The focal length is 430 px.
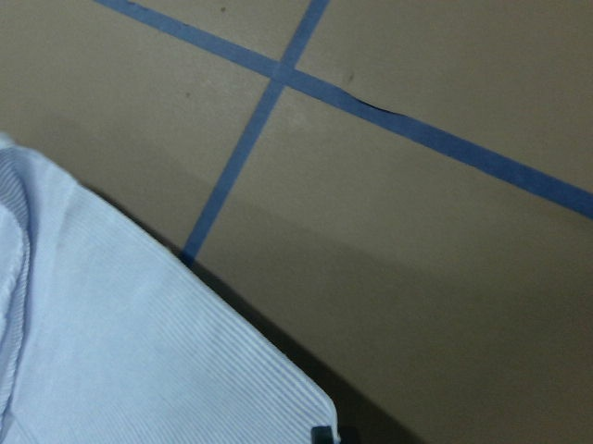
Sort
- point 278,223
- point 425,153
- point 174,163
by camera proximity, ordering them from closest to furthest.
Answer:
1. point 425,153
2. point 278,223
3. point 174,163

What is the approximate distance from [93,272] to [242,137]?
0.124m

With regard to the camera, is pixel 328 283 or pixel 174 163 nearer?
pixel 328 283

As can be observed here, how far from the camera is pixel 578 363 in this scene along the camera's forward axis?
16.9 centimetres

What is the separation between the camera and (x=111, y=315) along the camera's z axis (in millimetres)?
252

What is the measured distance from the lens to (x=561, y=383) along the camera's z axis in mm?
170

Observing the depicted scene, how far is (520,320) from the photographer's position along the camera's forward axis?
178 mm

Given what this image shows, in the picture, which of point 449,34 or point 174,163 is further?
point 174,163

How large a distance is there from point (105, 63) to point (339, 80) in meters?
0.166

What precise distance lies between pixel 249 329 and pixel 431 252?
92mm

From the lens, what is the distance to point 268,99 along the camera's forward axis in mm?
235

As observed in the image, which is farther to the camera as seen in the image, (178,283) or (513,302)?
(178,283)

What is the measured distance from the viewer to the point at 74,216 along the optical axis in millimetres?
268

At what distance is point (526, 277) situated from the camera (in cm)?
17.9

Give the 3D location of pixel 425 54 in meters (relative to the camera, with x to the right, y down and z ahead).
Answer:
(0.062, -0.080, 0.206)

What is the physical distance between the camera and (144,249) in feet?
0.809

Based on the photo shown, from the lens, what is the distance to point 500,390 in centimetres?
17.7

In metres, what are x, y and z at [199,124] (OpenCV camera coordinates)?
(-0.057, -0.056, 0.250)

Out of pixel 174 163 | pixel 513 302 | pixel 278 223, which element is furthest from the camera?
pixel 174 163

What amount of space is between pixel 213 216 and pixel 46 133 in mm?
151

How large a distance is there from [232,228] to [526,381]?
15.5cm

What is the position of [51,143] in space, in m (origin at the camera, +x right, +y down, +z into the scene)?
(-0.169, -0.053, 0.294)

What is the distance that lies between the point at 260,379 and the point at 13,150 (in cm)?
22.0
